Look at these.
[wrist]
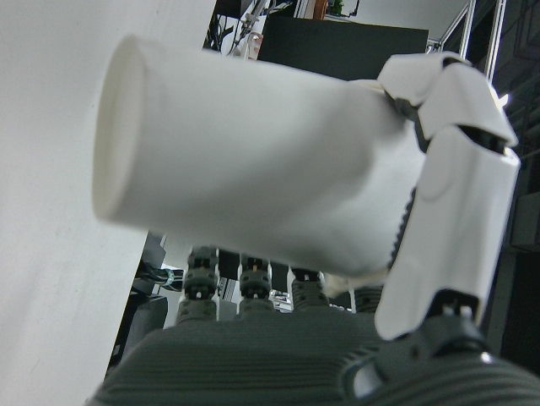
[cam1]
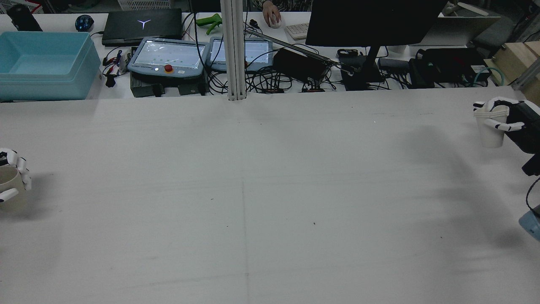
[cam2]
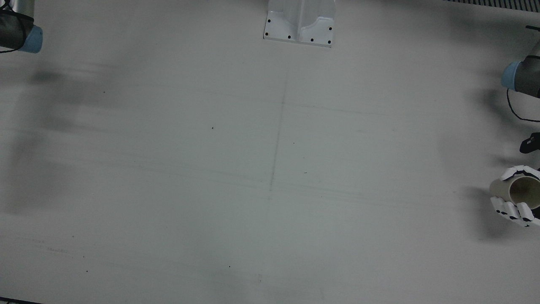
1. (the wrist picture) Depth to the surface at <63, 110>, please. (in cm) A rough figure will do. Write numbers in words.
Twenty-seven centimetres
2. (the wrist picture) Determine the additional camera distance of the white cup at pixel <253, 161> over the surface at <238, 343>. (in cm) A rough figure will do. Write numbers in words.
Four centimetres
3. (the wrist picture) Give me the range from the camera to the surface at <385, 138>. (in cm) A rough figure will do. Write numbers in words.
Twelve centimetres
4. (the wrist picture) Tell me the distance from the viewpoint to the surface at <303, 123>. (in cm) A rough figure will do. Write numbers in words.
Fourteen centimetres
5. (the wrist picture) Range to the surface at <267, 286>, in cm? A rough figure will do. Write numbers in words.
Seventeen centimetres
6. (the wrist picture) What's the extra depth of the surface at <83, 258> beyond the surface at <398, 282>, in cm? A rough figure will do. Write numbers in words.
Twenty-five centimetres
